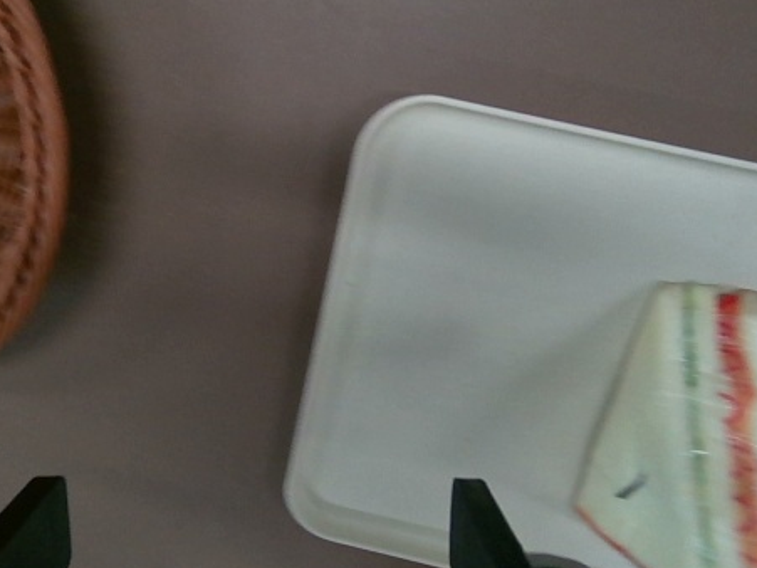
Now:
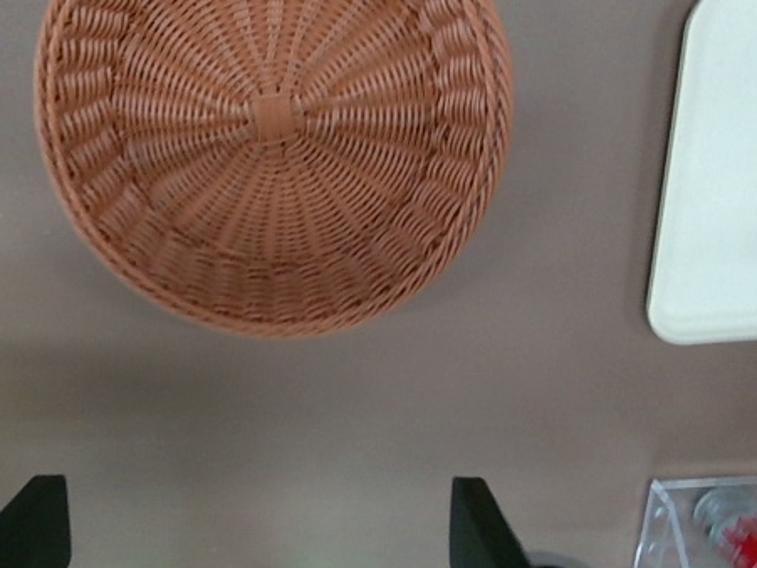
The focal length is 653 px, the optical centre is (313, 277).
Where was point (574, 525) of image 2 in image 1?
out of view
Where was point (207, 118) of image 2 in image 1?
out of view
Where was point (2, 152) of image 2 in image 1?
out of view
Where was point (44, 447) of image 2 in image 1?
out of view
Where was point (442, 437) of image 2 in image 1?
hidden
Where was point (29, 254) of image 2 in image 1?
out of view
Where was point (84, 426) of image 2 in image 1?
out of view
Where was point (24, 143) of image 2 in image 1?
out of view
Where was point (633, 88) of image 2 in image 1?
[292, 202]
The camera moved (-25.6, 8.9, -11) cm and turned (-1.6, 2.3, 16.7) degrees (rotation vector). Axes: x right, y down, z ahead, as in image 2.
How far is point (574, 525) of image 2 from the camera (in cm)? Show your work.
In image 1: out of view, so can't triangulate
Depth by eye ≈ 59.8 cm
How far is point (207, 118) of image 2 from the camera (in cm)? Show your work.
In image 1: out of view, so can't triangulate
Depth by eye ≈ 44.2 cm
